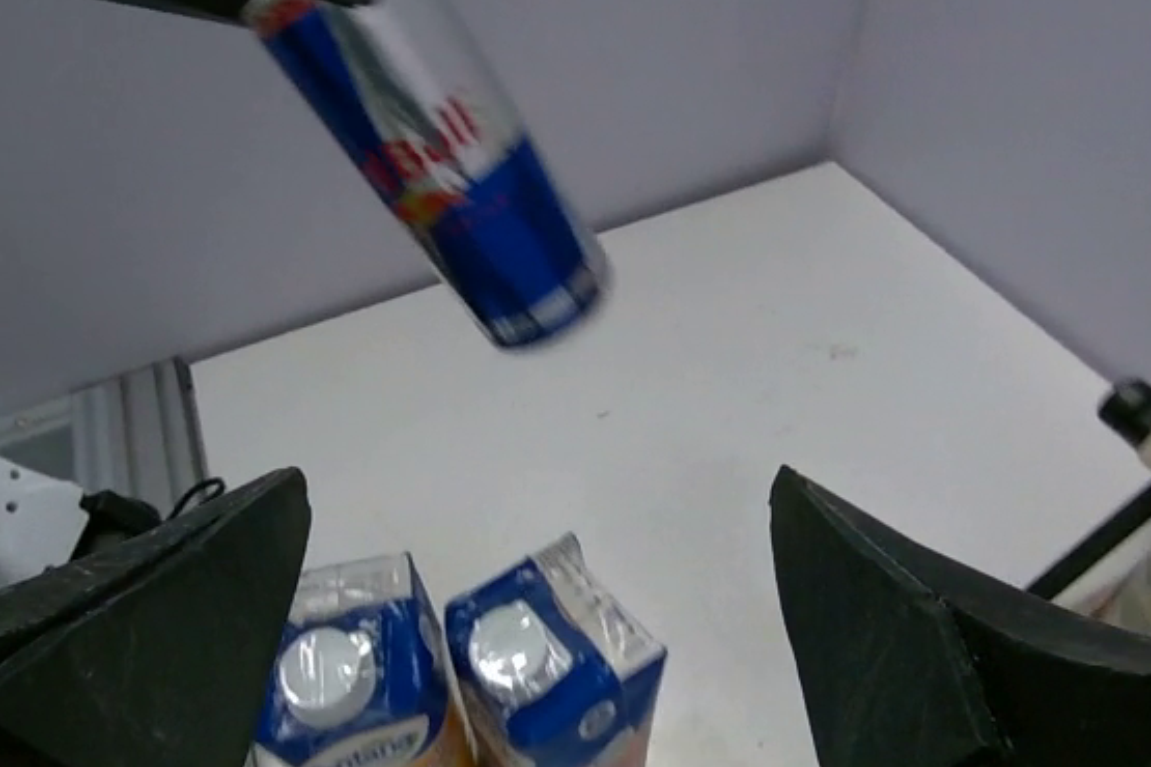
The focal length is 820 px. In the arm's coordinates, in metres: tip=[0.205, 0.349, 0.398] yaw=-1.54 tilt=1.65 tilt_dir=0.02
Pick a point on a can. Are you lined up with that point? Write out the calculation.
Can: pixel (392, 73)
Where the gripper would land if it went straight down: below the picture
Error right in the picture ≈ -0.040 m
Error up in the picture ≈ 0.127 m
Picture right, in the arm's axes = (cos(yaw), sin(yaw)) = (cos(-1.54), sin(-1.54)) = (0.031, -1.000)
Picture up, in the arm's axes = (-sin(yaw), cos(yaw)) = (1.000, 0.031)
Move = error right × picture right + error up × picture up = -0.040 × (0.031, -1.000) + 0.127 × (1.000, 0.031) = (0.126, 0.044) m
Goal = tip + move = (0.205, 0.349) + (0.126, 0.044) = (0.331, 0.393) m
Distance to move = √(0.126² + 0.044²) = 0.133 m
Lined up (within 0.02 m)? 0.133 ≥ 0.02, so no
